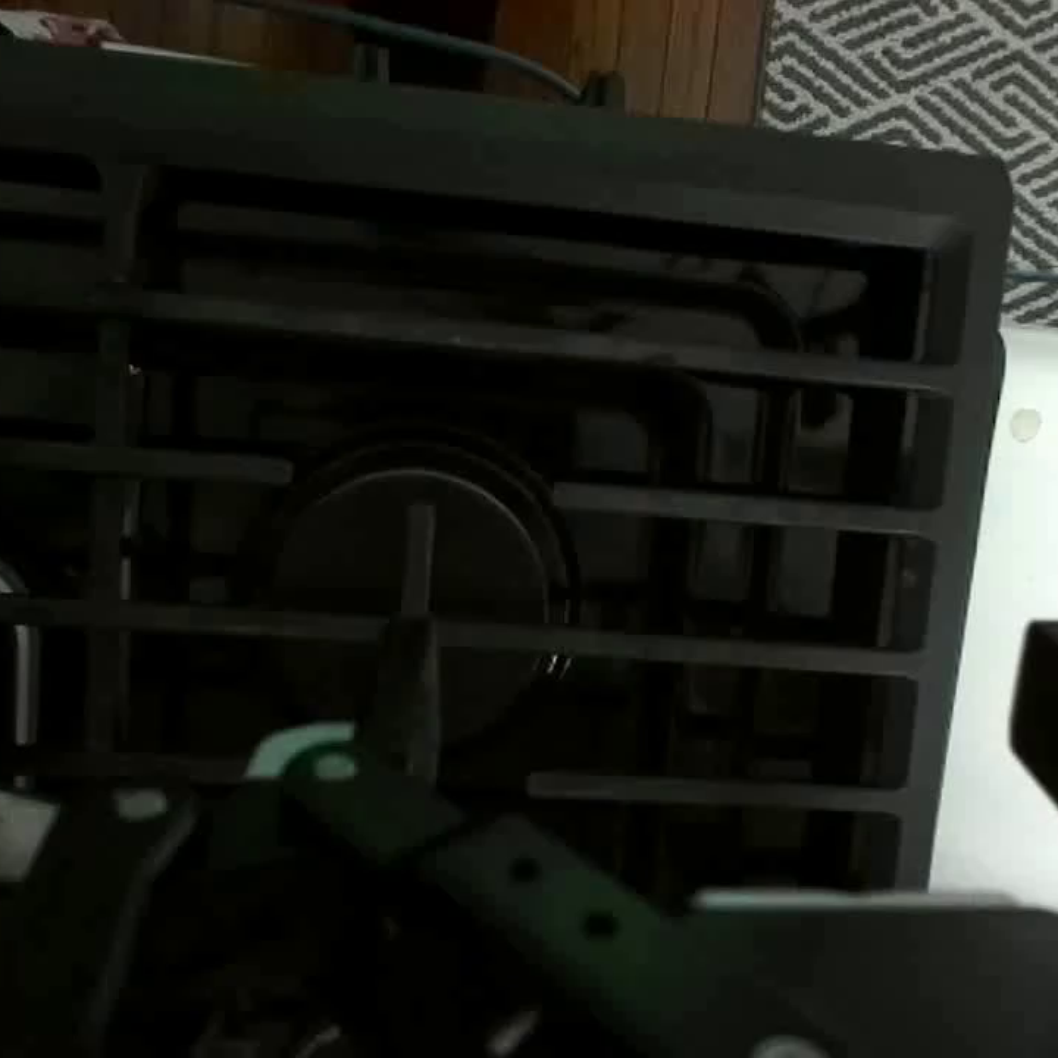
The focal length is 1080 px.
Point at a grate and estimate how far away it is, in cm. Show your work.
Location: (52, 303)
Edge pixels: (213, 783), (303, 80)
Size in pixels = √((303 - 213)² + (783 - 80)²) = 709 px
Physical size ≈ 23.4 cm
Distance from the camera = focal length · physical size / size in pixels = 1080 · 23.4 / 709 = 35.6 cm
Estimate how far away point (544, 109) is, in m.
0.356
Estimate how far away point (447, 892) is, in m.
0.089
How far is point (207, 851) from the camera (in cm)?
10.9
